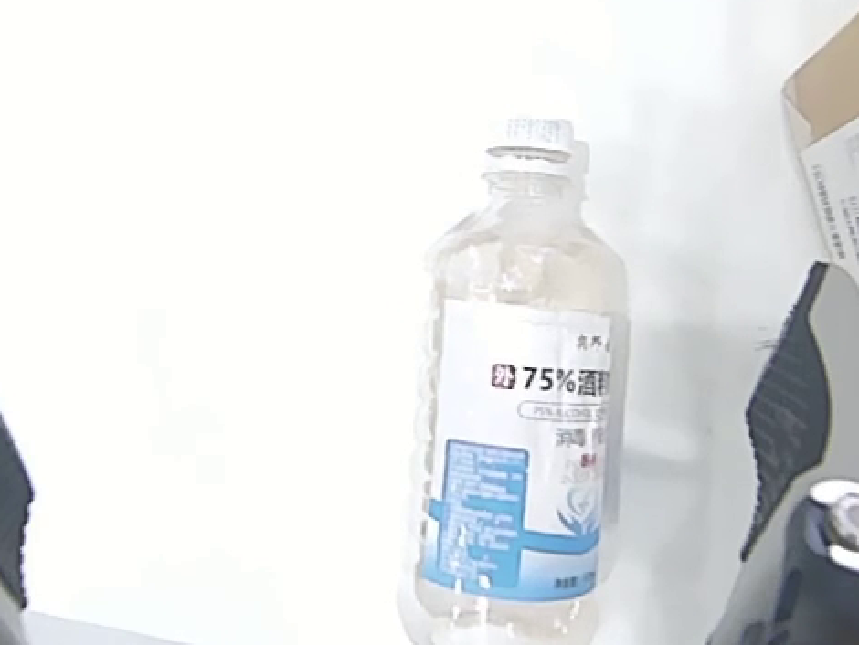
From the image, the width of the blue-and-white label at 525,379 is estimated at 0.053 metres.
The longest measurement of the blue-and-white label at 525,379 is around 0.088 metres.
